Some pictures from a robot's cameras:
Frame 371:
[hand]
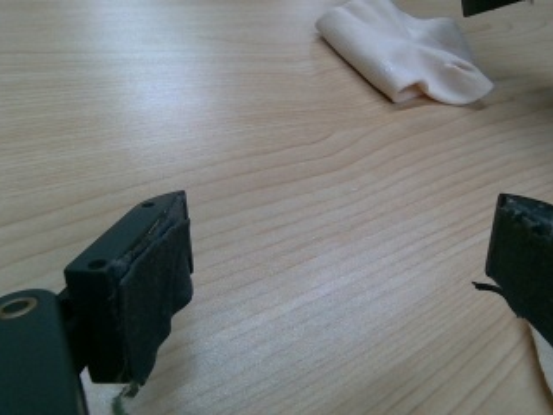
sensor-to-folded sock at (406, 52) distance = 8.9 inches.
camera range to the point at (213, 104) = 7.1 inches.
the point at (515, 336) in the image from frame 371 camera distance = 5.1 inches.
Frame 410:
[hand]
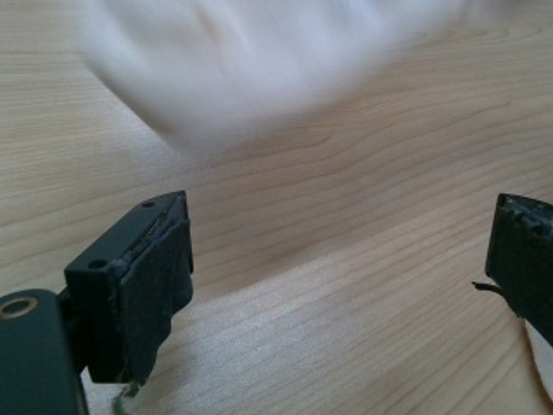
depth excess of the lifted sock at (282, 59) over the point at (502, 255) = 5.3 inches.
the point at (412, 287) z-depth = 5.4 inches.
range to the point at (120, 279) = 2.5 inches.
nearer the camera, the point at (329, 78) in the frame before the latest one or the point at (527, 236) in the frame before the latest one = The point at (527, 236) in the frame before the latest one.
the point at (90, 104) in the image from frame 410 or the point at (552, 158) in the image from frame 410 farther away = The point at (552, 158) in the image from frame 410.
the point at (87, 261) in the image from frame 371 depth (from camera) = 2.6 inches.
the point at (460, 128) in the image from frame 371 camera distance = 8.2 inches.
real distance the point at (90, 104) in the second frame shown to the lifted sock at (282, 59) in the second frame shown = 4.3 inches.
